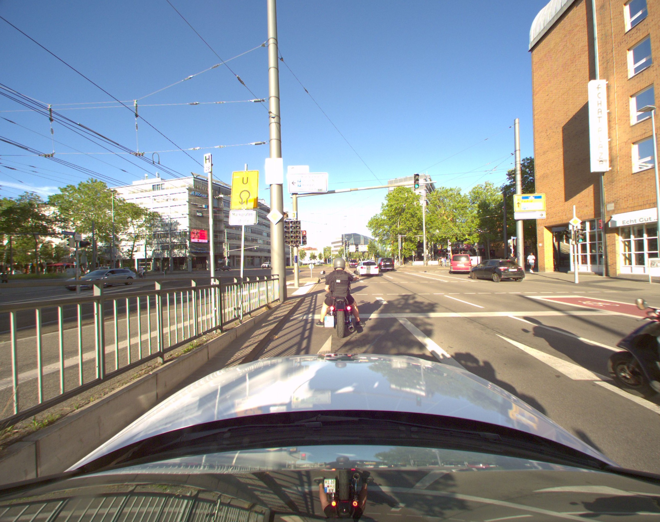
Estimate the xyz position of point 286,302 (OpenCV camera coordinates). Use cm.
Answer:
(-161, 145, 834)

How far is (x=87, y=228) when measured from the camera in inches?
1897

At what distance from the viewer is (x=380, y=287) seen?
14.0 meters

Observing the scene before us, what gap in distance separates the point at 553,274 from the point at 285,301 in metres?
20.6

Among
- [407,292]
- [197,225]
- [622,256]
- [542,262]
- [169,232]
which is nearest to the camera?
[407,292]

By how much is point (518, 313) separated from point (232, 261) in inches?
3163

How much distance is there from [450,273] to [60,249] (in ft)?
336

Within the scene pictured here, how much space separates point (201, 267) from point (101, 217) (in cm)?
2689

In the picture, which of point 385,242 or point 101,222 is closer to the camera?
point 101,222

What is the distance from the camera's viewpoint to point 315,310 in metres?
7.73

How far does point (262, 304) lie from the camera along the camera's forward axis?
6.89 meters

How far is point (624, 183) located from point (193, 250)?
7347cm

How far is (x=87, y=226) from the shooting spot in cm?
4900

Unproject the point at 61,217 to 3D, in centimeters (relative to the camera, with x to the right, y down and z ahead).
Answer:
(-4643, -704, 4196)

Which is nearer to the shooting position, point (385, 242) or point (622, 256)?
point (622, 256)

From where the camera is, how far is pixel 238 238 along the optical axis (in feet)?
261

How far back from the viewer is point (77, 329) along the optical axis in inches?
188

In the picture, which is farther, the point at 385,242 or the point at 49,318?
the point at 385,242

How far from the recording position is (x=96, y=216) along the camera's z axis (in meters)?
50.3

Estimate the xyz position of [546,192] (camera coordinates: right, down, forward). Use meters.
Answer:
(17.63, -5.48, 20.52)

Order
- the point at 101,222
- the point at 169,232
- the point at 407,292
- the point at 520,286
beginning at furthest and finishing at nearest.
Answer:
the point at 169,232 → the point at 101,222 → the point at 520,286 → the point at 407,292

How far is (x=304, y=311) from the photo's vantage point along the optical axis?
7.57m

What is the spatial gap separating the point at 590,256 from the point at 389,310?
19203mm
